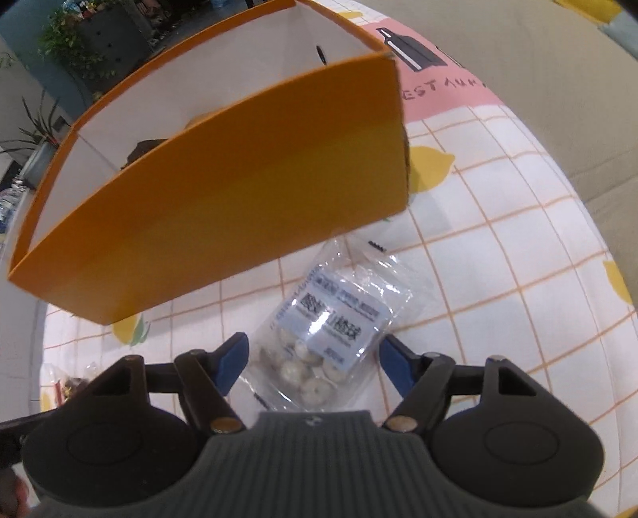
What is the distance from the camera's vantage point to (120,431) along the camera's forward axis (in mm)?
47

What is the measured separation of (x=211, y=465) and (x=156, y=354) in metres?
0.194

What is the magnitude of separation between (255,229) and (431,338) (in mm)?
119

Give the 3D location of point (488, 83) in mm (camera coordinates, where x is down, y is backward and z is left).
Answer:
(-203, -239, -190)

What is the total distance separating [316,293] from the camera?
163mm

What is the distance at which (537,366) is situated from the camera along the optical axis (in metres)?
0.129

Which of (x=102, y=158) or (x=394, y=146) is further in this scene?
(x=102, y=158)

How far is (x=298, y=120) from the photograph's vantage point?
0.117 m

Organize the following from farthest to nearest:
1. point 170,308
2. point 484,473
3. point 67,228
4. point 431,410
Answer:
1. point 170,308
2. point 67,228
3. point 431,410
4. point 484,473

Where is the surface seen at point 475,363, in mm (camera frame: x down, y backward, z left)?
(52, -142, -89)

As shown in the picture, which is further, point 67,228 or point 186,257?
point 186,257

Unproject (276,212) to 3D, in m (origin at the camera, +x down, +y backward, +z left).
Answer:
(-0.032, -0.166, 0.021)

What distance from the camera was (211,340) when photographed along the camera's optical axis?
195 millimetres

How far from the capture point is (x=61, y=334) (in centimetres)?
25.3

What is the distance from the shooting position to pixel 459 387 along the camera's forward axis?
0.265 ft

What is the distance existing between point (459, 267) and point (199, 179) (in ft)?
0.502

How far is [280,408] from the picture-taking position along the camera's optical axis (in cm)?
16.3

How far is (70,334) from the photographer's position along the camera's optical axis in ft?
0.806

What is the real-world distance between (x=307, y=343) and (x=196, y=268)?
93mm

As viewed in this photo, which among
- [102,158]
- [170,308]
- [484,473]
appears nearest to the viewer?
[484,473]

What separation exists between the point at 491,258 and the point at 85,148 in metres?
0.417

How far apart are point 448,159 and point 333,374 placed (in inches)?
6.89

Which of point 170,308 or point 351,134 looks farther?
point 170,308
